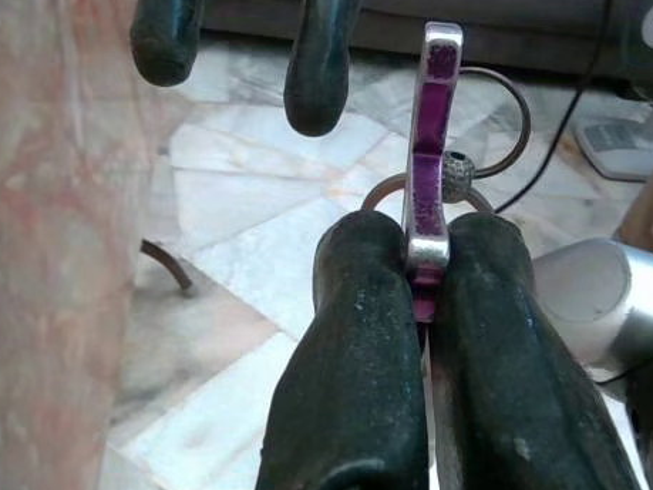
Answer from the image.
Roughly how far is pixel (188, 232) from pixel (259, 168) in the actual scene?
(a) 215 mm
(b) 139 mm
-> (a) 215 mm
So how far away from us is pixel (78, 185) in this picture?
(a) 797 mm
(b) 545 mm
-> (b) 545 mm
Tell me the distance between the purple carabiner at (427, 117) and pixel (238, 322).
(a) 617 mm
(b) 2112 mm
(c) 930 mm
(d) 1401 mm
-> (c) 930 mm
Please report the distance between the lens and the purple carabiner at (427, 117).
(a) 58 mm
(b) 91 mm
(c) 143 mm
-> (b) 91 mm
the camera and pixel (12, 447) less than 200 mm apart?
(a) Yes
(b) No
-> (b) No
